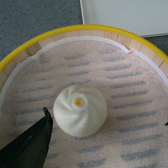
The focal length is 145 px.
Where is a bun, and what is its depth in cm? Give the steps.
Location: (80, 109)
Endpoints: (56, 122), (104, 98)
Size in the image = sqrt((104 - 56)^2 + (122 - 98)^2) = 54 px
Real size ≈ 5.3 cm
Depth = focal length * real size / size in the image = 145 * 5.3 / 54 = 14.2 cm
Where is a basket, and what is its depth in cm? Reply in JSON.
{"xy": [126, 34], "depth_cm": 17.3}
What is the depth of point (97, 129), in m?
0.143
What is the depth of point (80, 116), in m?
0.131
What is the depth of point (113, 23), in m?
0.270
